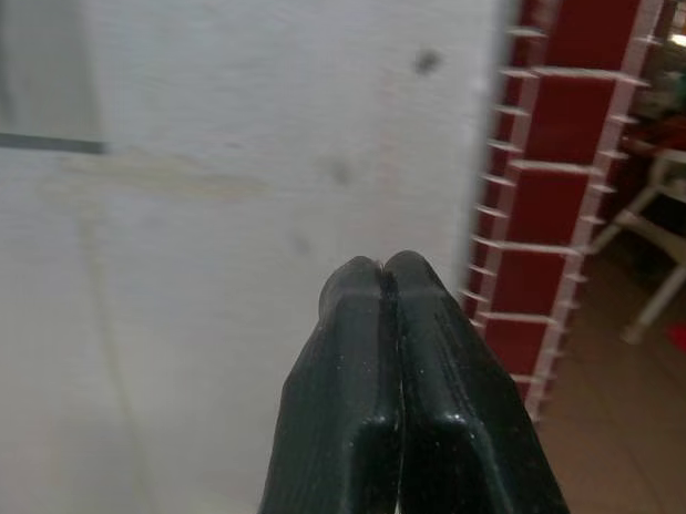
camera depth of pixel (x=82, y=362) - 44.3 centimetres.
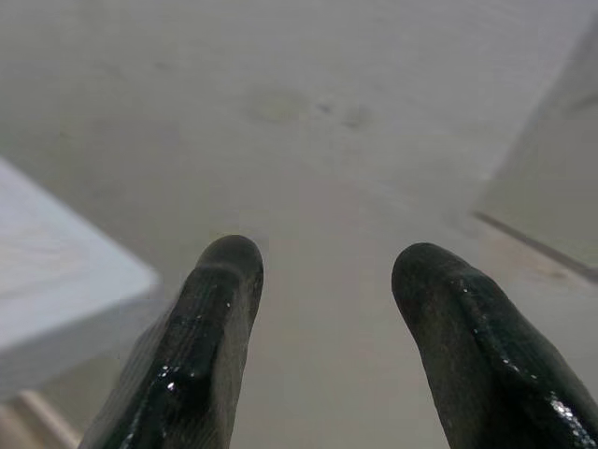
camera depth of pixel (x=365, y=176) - 39.5 centimetres.
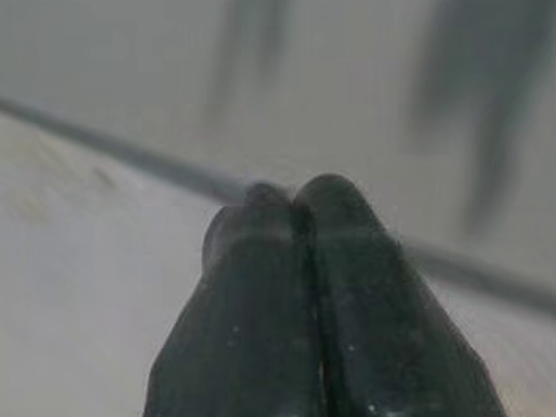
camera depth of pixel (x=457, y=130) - 15.0 centimetres.
